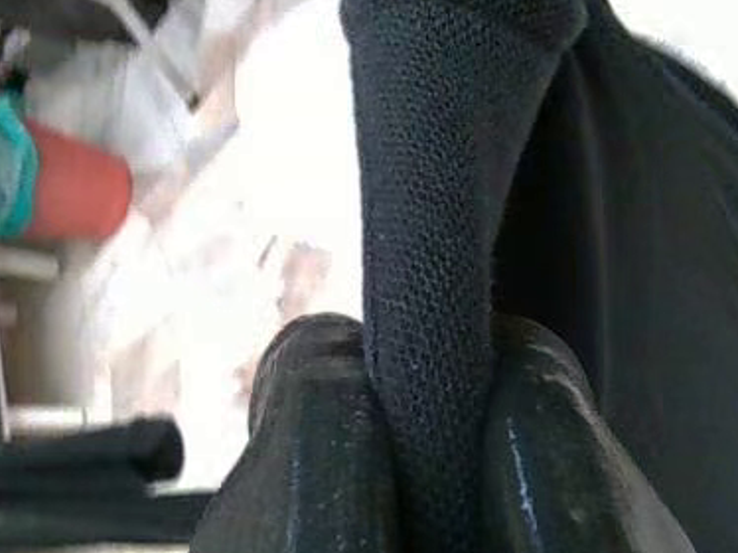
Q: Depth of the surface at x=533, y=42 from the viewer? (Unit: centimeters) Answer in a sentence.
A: The surface at x=533, y=42 lies at roughly 8.0 cm from the camera.
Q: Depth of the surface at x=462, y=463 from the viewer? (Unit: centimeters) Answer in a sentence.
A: The surface at x=462, y=463 lies at roughly 6.8 cm from the camera.
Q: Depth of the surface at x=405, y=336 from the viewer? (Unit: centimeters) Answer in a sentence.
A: The surface at x=405, y=336 lies at roughly 7.0 cm from the camera.
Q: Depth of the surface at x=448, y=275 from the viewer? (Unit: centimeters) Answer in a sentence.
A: The surface at x=448, y=275 lies at roughly 7.1 cm from the camera.
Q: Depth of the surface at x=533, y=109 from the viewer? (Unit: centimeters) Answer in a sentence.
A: The surface at x=533, y=109 lies at roughly 8.3 cm from the camera.
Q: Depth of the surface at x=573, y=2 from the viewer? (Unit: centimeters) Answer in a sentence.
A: The surface at x=573, y=2 lies at roughly 8.3 cm from the camera.
